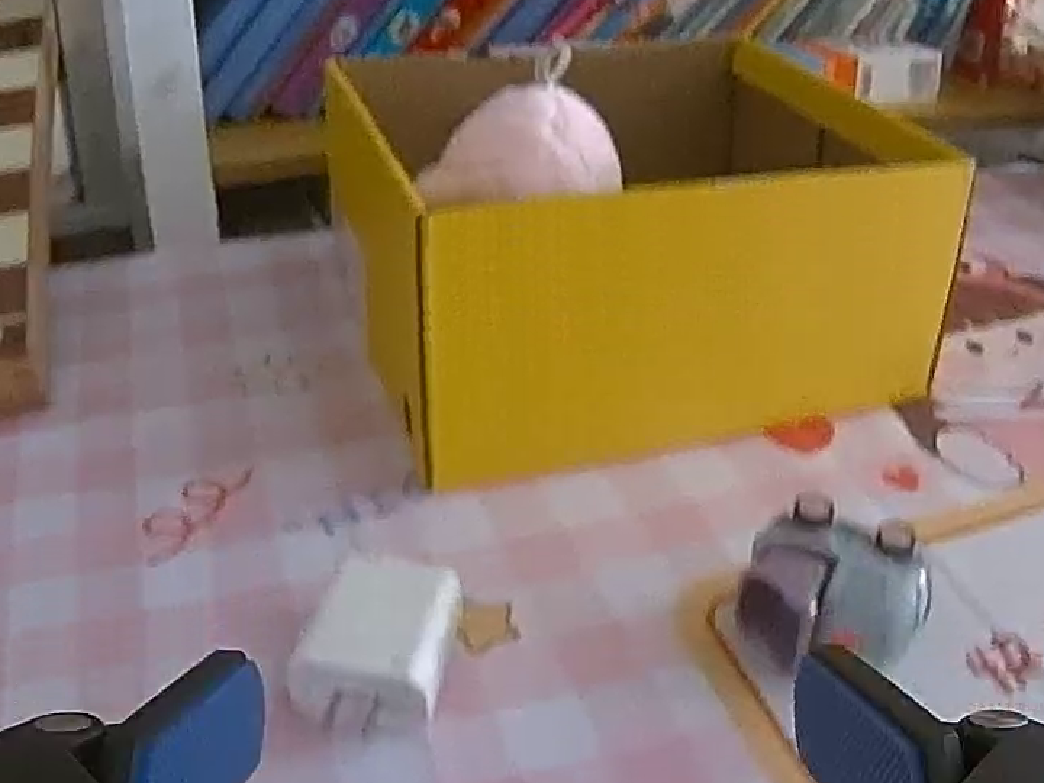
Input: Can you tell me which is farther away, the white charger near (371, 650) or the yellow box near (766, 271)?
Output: yellow box
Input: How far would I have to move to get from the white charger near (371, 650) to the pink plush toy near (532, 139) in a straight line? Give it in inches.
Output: 7.9
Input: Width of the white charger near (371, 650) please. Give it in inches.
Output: 1.7
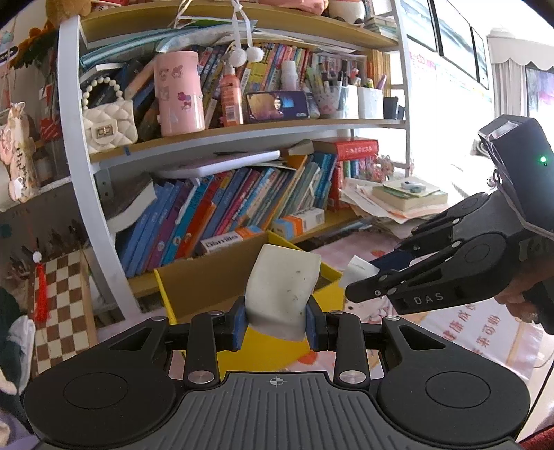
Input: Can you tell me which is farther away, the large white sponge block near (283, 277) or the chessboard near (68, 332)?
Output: chessboard
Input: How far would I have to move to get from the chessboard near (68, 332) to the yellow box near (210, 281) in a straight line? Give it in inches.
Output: 11.6
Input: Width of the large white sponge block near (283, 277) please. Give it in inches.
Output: 1.4
